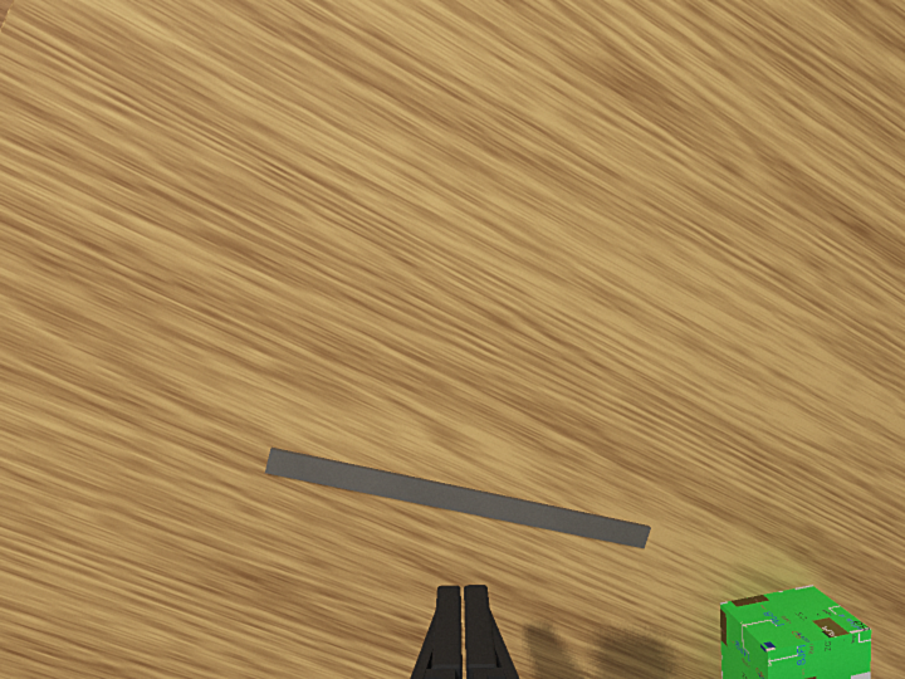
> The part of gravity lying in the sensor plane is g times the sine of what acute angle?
12°.
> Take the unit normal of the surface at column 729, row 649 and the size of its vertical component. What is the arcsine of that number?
0°.
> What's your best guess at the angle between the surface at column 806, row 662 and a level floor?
0°.
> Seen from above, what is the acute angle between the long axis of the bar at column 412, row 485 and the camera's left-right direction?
15°.
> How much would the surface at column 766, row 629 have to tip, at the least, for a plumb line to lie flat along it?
0°.
